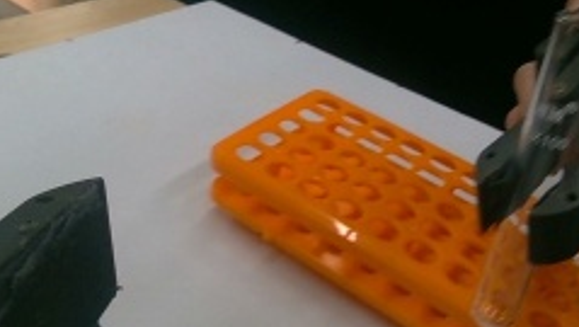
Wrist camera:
How distant is point (444, 42) from point (543, 214)? Report lengths in cm.
101.5
Please identify which of point (354, 173) and point (543, 214) is nearest the camera.
point (543, 214)
Roughly how far is point (122, 216) from point (320, 39) in the actual scene? Report lengths in cm.
104.4
Which of these two is further from the camera: point (122, 216), point (444, 42)?
point (444, 42)
distance from camera to point (180, 112)? Report lengths in cm.
42.0
which one closer to camera, point (320, 39) or point (427, 117)?
point (427, 117)
